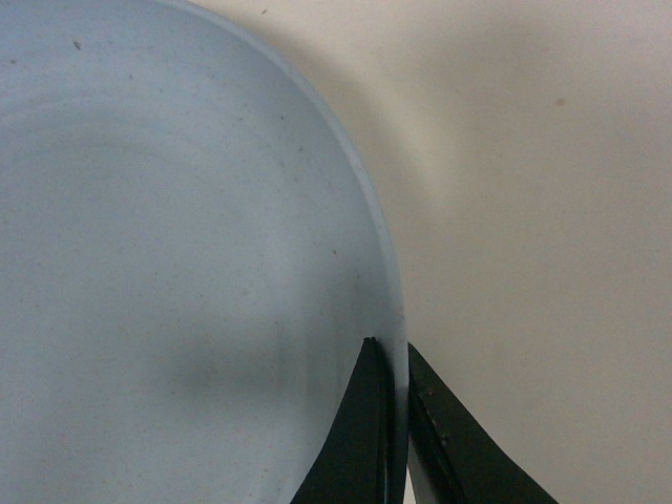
How far is the spot at pixel x=177, y=46 to the spot at pixel x=43, y=274?
[1] 6 inches [2] 2 inches [3] 5 inches [4] 3 inches
Answer: 4
How far does the camera sit from the spot at pixel x=177, y=46?
[1] 3 inches [2] 2 inches [3] 7 inches [4] 5 inches
Answer: 4
How far is the spot at pixel x=43, y=274 from where the picture was taken?
[1] 9 inches [2] 5 inches
Answer: 2
Tell me the distance from the viewpoint to the spot at pixel x=69, y=303.
[1] 2 inches [2] 11 inches [3] 1 inch [4] 5 inches
Answer: 4
depth from camera for the spot at pixel x=592, y=250
[1] 1 inch [2] 11 inches [3] 5 inches [4] 2 inches
Answer: 3
distance from camera to the spot at pixel x=45, y=127?
[1] 3 inches [2] 5 inches
Answer: 2
Please tell me the depth of the spot at pixel x=43, y=149 as seen from the camera.
[1] 3 inches [2] 5 inches
Answer: 2
